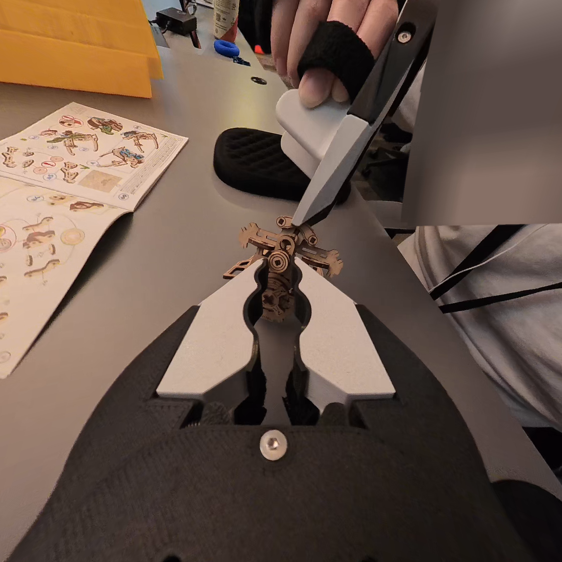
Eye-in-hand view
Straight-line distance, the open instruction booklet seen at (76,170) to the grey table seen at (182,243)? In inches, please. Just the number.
5.2
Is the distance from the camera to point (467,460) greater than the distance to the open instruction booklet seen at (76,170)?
No
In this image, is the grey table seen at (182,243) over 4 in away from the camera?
Yes
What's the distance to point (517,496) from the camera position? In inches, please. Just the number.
6.2
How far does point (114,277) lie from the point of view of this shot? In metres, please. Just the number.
0.184
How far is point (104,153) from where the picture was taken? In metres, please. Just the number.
0.255
